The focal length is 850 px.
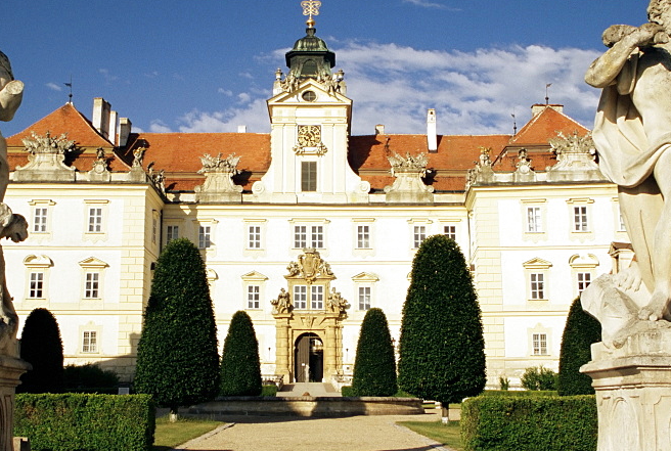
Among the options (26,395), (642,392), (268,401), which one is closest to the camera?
(642,392)

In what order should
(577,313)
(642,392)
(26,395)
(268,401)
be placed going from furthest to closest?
1. (268,401)
2. (577,313)
3. (26,395)
4. (642,392)

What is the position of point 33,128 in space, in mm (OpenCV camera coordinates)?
(-16751, -5385, 46206)

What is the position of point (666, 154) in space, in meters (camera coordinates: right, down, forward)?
(2.30, -0.49, 6.02)

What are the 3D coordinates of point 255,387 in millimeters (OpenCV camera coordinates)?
(-3061, 6138, 32201)

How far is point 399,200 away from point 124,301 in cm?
1498

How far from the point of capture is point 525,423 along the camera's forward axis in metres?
12.5

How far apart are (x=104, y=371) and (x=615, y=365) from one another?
35.4m

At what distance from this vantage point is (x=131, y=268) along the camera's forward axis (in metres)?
41.1

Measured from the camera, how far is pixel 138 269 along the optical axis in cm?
4104

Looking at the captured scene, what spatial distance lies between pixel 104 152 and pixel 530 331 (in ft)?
75.4

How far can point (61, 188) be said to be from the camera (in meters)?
41.6

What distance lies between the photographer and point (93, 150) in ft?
144

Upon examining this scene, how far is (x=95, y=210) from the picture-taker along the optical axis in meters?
41.6

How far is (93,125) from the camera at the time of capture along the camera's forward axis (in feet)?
157

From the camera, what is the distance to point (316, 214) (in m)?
44.4

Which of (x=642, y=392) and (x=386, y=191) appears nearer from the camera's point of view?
(x=642, y=392)

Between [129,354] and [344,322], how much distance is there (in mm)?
10824

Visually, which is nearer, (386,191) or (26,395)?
(26,395)

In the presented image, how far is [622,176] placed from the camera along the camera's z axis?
6.24m

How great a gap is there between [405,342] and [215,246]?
21.2 meters

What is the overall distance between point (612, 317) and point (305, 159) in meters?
39.1

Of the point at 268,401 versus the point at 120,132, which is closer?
the point at 268,401
